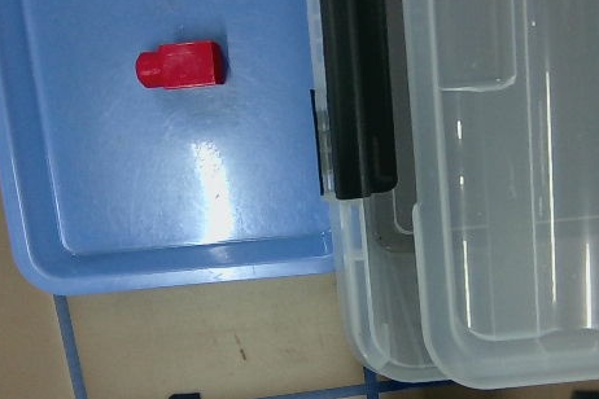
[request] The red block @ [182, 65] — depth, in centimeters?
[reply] 42.8 centimeters
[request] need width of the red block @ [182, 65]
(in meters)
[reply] 0.032 meters
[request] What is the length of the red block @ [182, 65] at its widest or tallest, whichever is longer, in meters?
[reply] 0.061 meters
